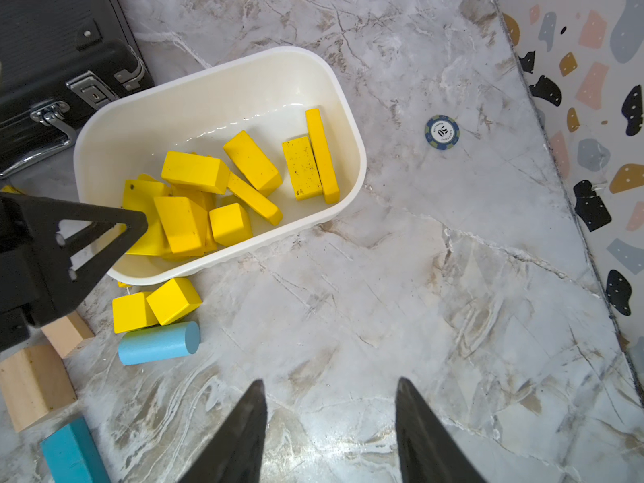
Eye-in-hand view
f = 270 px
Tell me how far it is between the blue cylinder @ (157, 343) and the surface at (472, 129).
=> approximately 15.5 in
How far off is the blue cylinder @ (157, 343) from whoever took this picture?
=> approximately 9.9 in
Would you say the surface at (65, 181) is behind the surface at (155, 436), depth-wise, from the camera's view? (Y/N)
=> Y
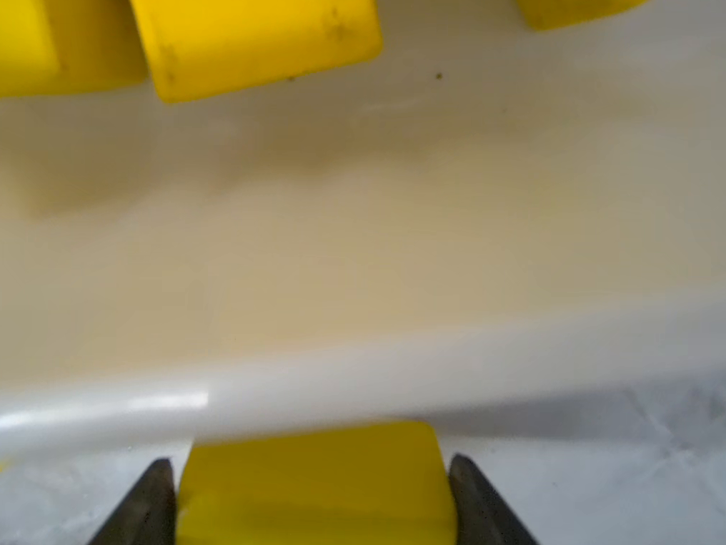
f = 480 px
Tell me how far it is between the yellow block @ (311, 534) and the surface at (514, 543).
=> approximately 1.3 in
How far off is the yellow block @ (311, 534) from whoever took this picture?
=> approximately 3.4 in
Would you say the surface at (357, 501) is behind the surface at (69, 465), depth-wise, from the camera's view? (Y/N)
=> N
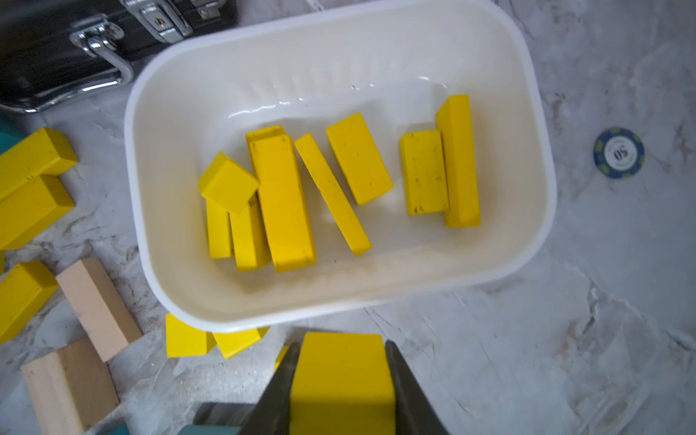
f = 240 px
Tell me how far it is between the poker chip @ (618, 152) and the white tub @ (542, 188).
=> approximately 5.4 in
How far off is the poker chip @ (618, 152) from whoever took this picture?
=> approximately 8.0 in
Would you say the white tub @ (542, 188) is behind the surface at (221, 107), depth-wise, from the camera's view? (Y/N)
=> N
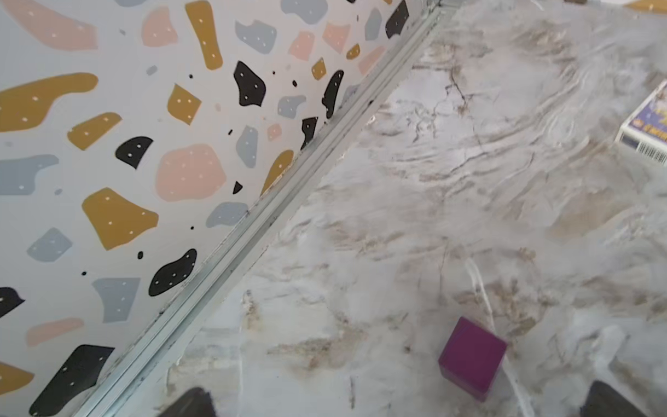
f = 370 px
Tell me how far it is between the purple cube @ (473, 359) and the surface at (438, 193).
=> approximately 5.3 in
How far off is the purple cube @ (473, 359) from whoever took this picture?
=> approximately 7.7 in
